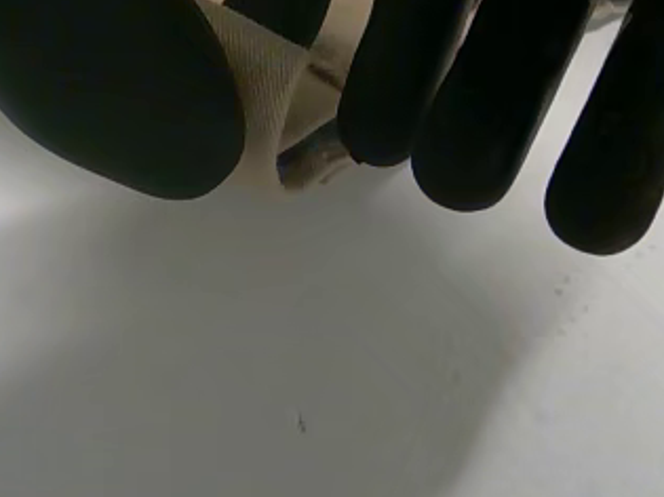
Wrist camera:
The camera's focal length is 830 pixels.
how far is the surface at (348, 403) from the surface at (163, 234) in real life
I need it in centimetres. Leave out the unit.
4.7
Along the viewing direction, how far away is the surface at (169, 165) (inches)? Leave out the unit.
3.4
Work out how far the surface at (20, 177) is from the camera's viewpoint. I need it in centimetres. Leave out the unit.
15.4
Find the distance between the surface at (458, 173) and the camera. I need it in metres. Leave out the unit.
0.123
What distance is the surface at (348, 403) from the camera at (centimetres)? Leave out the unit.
14.8
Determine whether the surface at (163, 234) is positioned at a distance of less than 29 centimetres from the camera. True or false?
True.
